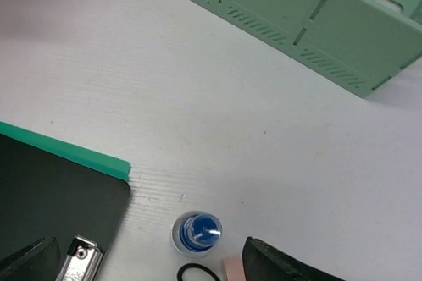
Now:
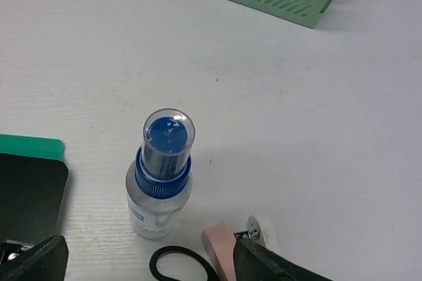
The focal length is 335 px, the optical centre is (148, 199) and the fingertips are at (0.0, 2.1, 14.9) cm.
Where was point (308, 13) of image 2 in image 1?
[360, 87]
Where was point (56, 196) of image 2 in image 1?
[118, 209]
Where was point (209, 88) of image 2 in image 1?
[257, 138]
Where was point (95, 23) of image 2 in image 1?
[173, 63]
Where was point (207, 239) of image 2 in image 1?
[223, 265]
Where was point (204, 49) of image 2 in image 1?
[260, 102]
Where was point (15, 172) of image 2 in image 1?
[90, 183]
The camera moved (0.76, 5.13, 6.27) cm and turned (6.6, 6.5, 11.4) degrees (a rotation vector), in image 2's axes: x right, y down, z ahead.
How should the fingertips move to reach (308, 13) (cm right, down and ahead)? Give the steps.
Same point in image 1: (360, 87)
Lens distortion: small
Corrected for the turn = (360, 87) rotated by (-6.6, -6.5, -11.4) degrees = (284, 101)
Disparity in y = 101 - 13 = 88 px
Pixels from centre = 101 - 199 = -98 px
Depth = (focal length * move down - pixels from centre * move ahead) / disparity = (335 * 5.13 - (-98) * 6.27) / 88 = (1718.55 - (-614.46)) / 88 = 2333.01 / 88 = 26.5 cm
Right of the camera ~ 12.8 cm
Down from the camera ~ -14.9 cm
From the fingertips = (right, down, depth) - fingertips = (12.8, -14.9, 26.5) - (0.0, 2.1, 14.9) = (12.8, -17.0, 11.6) cm
Would closing now pinch that exact spot? no
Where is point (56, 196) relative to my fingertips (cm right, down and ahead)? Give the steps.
Same point in image 1: (118, 209)
Lens distortion: small
Corrected for the turn = (118, 209) rotated by (-6.6, -6.5, -11.4) degrees = (85, 258)
Disparity in y = 258 - 196 = 62 px
Pixels from centre = 258 - 199 = 59 px
Depth = (focal length * move down - pixels from centre * move ahead) / disparity = (335 * 5.13 - 59 * 6.27) / 62 = (1718.55 - 369.93) / 62 = 1348.62 / 62 = 21.8 cm
Right of the camera = (x - centre x) * depth / focal length = (56 - 148) * 21.8 / 335 = -6.0 cm
Down from the camera = (y - centre y) * depth / focal length = (196 - 199) * 21.8 / 335 = -0.2 cm
From the fingertips = (right, down, depth) - fingertips = (-6.0, -0.2, 21.8) - (0.0, 2.1, 14.9) = (-6.0, -2.3, 6.9) cm
Would closing now pinch that exact spot? no
